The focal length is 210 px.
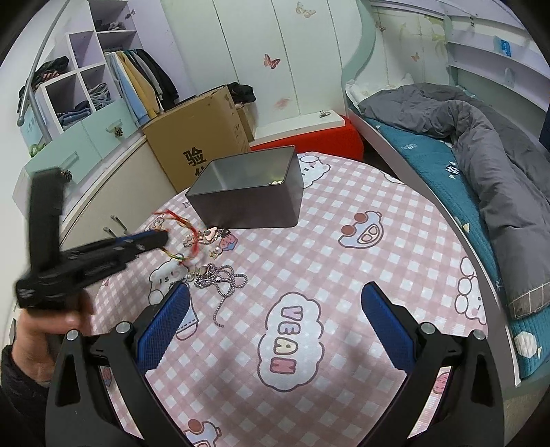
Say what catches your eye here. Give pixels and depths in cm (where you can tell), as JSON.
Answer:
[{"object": "silver chain", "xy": [223, 279]}, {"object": "grey duvet", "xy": [481, 155]}, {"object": "pink charm", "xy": [210, 236], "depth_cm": 29.3}, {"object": "pink checked tablecloth", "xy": [344, 275], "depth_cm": 20.3}]

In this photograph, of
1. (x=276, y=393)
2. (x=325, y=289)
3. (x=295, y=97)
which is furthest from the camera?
(x=295, y=97)

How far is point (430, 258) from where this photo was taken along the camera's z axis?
0.181 metres

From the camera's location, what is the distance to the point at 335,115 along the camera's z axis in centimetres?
135.0

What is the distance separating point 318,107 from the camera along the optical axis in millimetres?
1463

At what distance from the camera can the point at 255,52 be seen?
1.150 meters

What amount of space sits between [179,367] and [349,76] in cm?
178.4

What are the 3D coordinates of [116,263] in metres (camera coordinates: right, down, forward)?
(-0.121, 0.030, 0.127)

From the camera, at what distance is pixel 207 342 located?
18.7cm

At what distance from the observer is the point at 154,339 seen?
0.066 m

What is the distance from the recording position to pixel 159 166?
1.034 m

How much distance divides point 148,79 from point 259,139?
881mm

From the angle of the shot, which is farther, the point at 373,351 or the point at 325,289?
the point at 325,289

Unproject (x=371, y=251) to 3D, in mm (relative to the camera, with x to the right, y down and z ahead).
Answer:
(105, 30, 212)

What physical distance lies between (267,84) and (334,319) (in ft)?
5.318

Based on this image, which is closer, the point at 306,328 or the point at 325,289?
the point at 306,328

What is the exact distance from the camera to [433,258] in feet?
0.591

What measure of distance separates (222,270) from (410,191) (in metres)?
0.278
